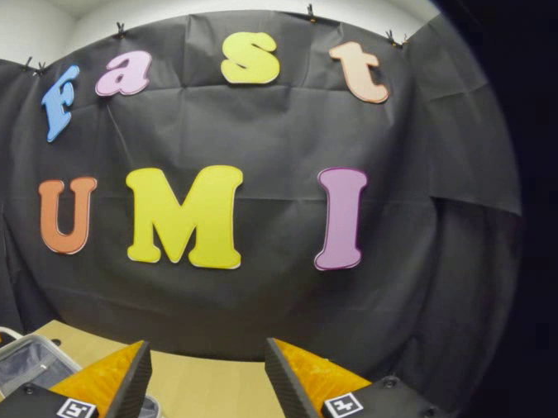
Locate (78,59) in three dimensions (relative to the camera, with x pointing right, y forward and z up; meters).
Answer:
(-0.703, 0.707, 0.743)

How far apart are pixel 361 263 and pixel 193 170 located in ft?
1.845

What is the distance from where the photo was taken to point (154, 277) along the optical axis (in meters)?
0.710

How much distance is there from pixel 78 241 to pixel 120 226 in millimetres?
192

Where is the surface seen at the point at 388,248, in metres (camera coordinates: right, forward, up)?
(0.341, 0.773, -0.117)

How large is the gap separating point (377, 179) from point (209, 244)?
1.727 ft

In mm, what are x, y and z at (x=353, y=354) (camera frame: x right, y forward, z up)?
(286, 764, -521)

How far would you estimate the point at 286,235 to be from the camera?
73.1 centimetres

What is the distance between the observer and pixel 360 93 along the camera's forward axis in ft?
2.503

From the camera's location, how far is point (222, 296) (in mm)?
725

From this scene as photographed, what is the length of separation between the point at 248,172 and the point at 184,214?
218mm

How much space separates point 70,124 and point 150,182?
1.472 ft

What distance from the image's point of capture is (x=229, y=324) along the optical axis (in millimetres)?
733

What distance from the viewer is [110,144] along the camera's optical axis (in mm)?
718

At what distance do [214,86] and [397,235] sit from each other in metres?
0.728

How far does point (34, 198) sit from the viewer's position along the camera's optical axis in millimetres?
713

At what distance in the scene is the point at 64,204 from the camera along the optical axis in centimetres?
71.3

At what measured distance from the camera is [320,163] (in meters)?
0.743
